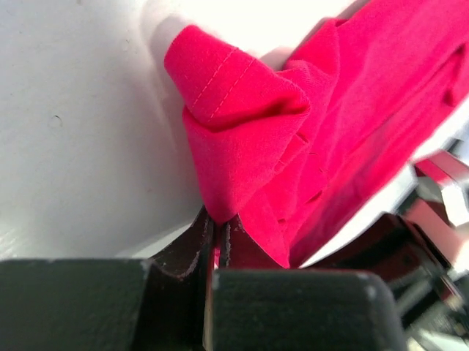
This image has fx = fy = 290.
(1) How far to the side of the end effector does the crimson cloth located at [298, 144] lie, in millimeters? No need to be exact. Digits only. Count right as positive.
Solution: 38
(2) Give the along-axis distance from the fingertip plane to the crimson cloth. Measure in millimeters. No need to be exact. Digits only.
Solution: 23
